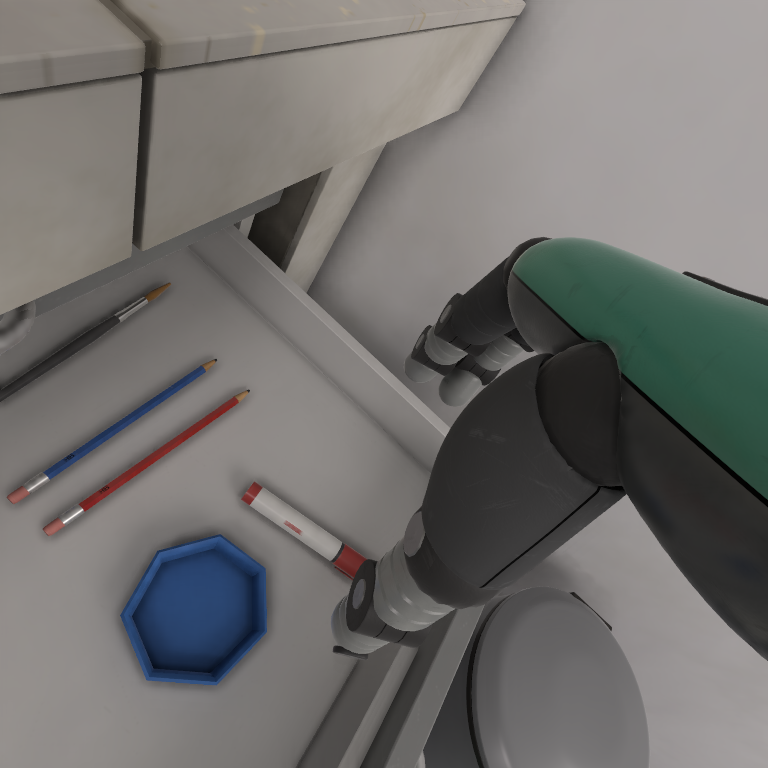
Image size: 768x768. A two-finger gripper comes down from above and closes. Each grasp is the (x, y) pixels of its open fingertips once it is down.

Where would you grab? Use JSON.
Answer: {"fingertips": [[188, 698], [265, 565]]}

